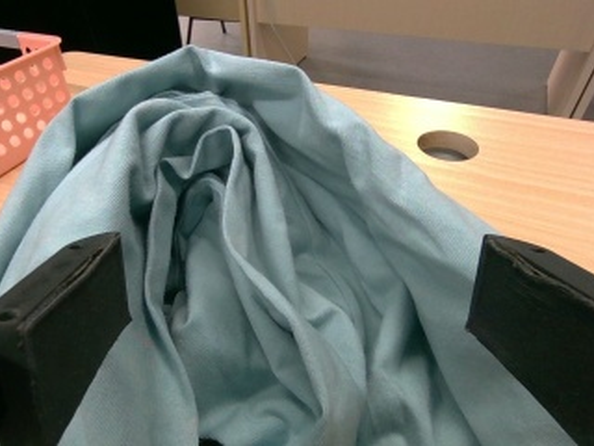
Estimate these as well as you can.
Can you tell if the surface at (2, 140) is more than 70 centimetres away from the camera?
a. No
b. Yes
a
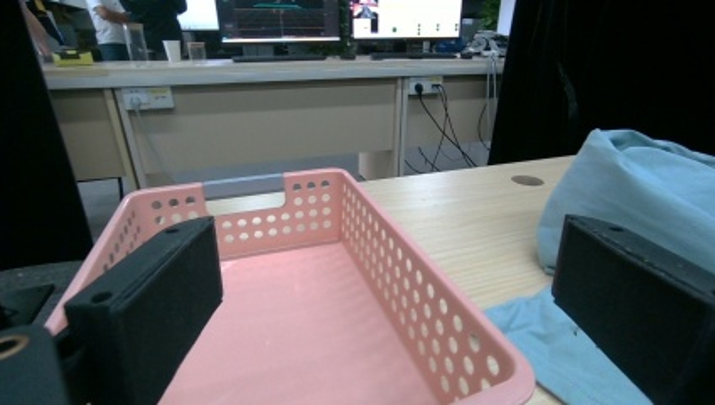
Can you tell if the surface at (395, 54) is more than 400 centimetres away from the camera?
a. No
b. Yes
a
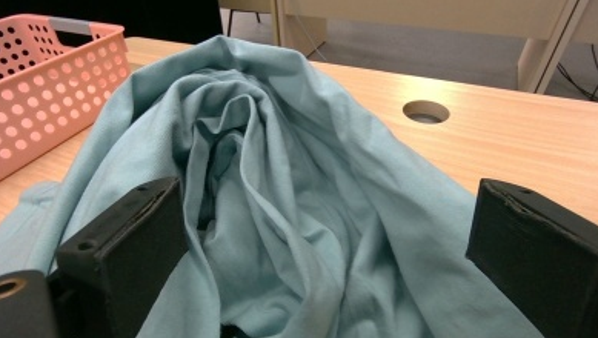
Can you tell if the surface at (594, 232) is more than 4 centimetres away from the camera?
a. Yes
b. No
a
